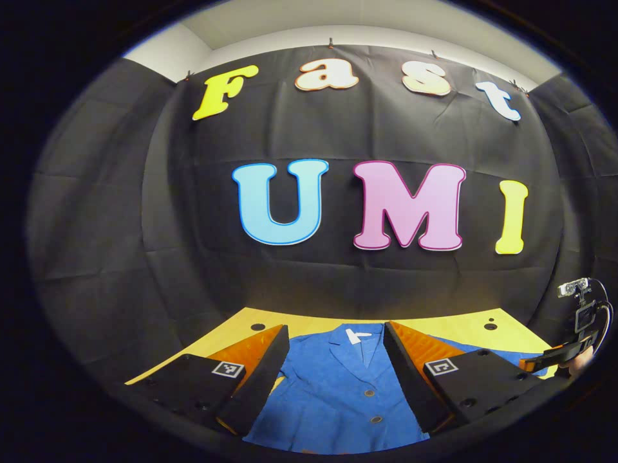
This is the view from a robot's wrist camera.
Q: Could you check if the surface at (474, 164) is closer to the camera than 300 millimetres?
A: no
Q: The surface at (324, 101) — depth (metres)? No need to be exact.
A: Approximately 0.56 metres.
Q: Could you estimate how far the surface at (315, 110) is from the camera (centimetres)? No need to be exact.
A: About 57 centimetres.
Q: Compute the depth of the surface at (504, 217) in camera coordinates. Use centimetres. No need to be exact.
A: 46 centimetres, roughly.
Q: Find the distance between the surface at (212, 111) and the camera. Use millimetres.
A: It's about 636 millimetres away.
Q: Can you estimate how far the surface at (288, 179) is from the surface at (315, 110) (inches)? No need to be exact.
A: Estimated: 11 inches.
